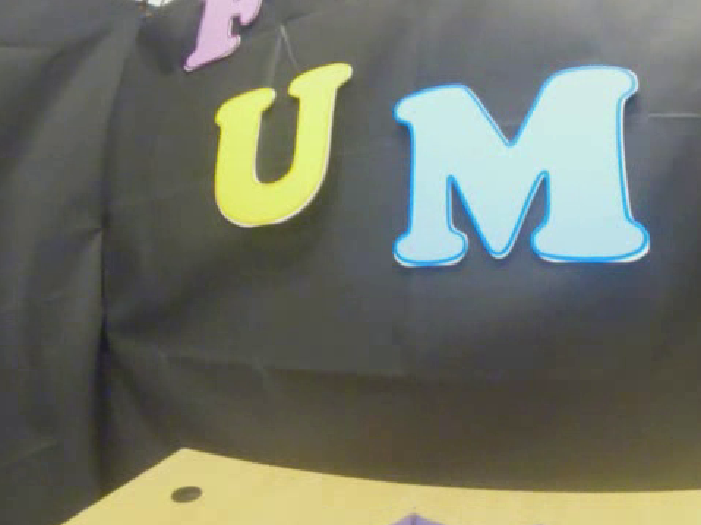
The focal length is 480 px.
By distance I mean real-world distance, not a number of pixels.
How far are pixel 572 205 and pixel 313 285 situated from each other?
40.0 centimetres

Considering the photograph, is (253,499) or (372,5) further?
(372,5)

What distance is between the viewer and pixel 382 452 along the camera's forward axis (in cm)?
68.0

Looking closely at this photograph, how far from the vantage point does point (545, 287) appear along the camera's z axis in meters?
0.57

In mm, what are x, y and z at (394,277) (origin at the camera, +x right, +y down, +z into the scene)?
(62, 24, 668)

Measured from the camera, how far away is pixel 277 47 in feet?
2.63

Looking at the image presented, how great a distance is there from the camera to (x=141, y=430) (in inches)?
37.57

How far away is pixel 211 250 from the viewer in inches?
32.93

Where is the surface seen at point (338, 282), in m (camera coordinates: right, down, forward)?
(-0.018, 0.034, 0.711)

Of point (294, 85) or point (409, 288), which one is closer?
point (409, 288)

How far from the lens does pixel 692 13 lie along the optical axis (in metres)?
0.47

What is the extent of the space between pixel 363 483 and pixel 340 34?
32.46 inches

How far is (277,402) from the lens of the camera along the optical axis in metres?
0.77

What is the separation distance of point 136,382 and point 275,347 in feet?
1.40

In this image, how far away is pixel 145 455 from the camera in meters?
0.95

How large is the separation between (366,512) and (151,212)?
0.76m

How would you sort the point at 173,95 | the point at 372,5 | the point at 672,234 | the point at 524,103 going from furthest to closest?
the point at 173,95
the point at 372,5
the point at 524,103
the point at 672,234

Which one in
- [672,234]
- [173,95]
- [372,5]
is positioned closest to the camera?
[672,234]

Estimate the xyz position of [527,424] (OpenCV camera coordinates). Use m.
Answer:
(0.236, 0.252, 0.574)

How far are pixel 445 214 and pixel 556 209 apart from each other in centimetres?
15.0

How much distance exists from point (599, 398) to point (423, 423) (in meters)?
0.26

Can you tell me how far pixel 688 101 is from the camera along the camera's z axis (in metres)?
0.48
